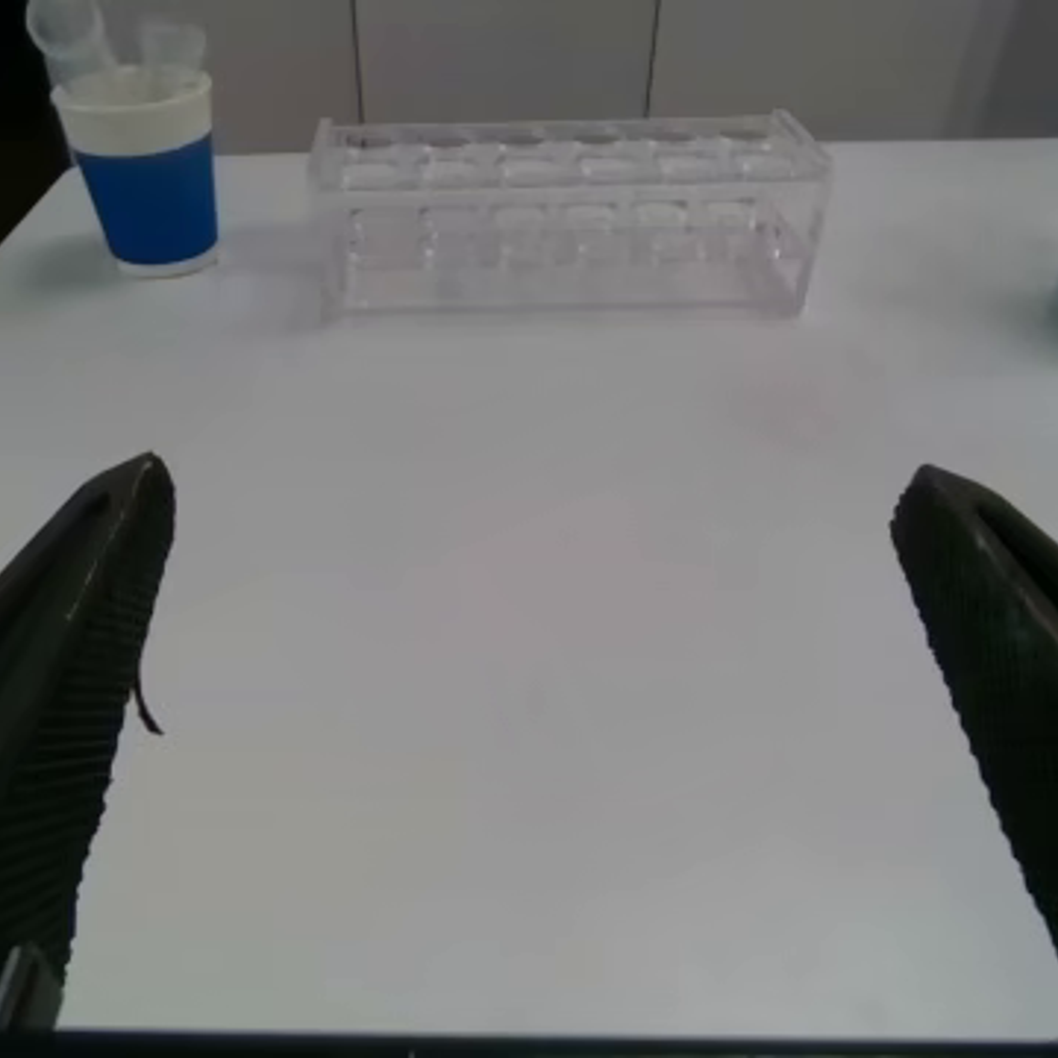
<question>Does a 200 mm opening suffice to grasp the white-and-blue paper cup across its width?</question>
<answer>Yes</answer>
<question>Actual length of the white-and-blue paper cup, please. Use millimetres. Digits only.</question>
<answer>89</answer>
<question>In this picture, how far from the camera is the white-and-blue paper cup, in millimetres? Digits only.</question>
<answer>460</answer>
